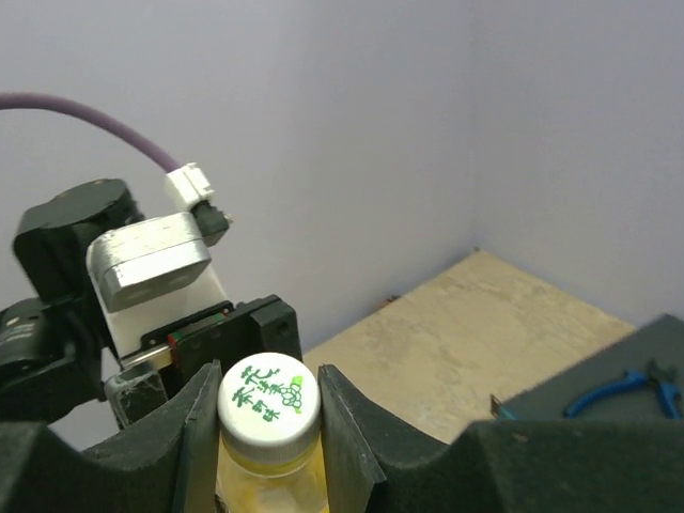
Relative to the camera, the bottle at pixel x=262, y=401 sits at a depth of 11.7 cm.
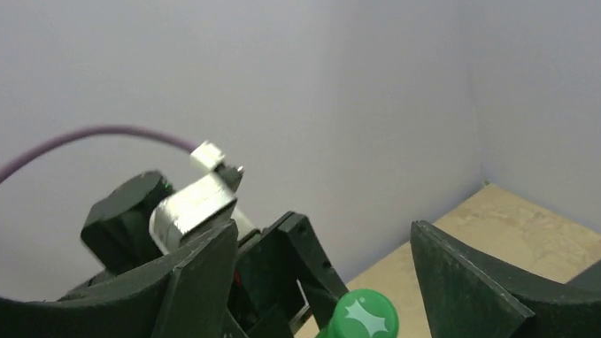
Relative to the camera, the green bottle at pixel x=363, y=326 sits at a depth of 17.0 cm.
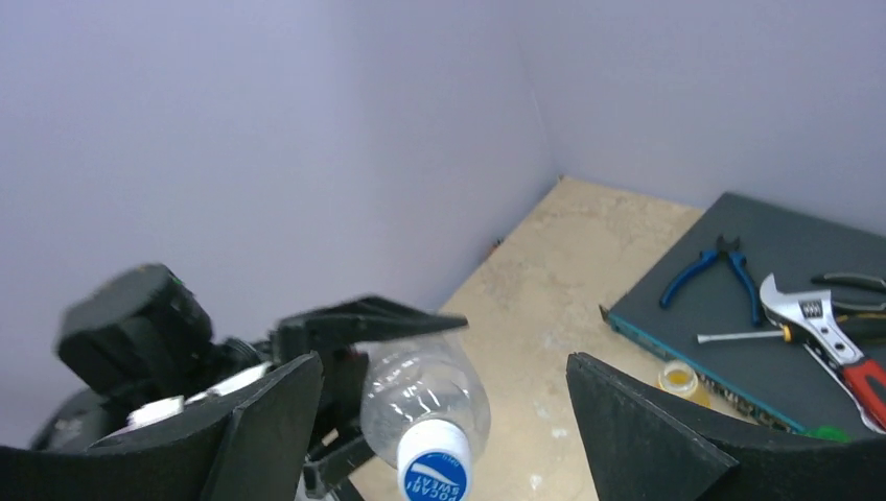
Relative to the camera, the white cap at pixel x=435, y=448 sits at a depth of 17.4 cm.
